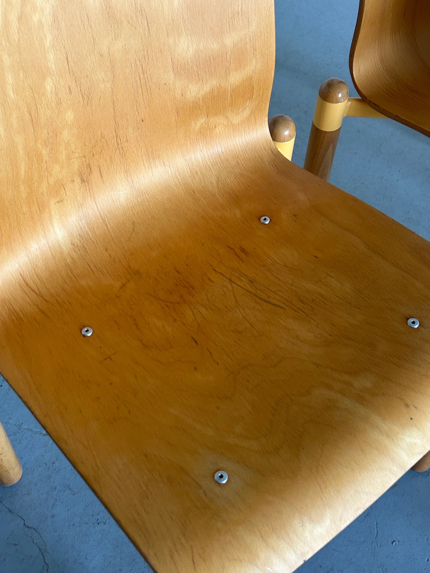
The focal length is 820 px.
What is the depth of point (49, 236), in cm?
81.7
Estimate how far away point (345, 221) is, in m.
0.871
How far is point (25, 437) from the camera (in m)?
1.085
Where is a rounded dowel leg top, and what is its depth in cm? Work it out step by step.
Location: (282, 134)
Edges: (278, 115), (290, 160)
Span in the image = √((290 − 278)² + (160 − 115)²) = 47 px
True span ≈ 5.8 cm
Distance = focal length × true span / span in the image = 820 × 5.8 / 47 = 101.2 cm
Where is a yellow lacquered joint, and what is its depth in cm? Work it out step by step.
Location: (341, 111)
Edges: (313, 116), (386, 116)
Span in the image = 386 − 313 = 73 px
True span ≈ 9.6 cm
Distance = focal length × true span / span in the image = 820 × 9.6 / 73 = 107.8 cm
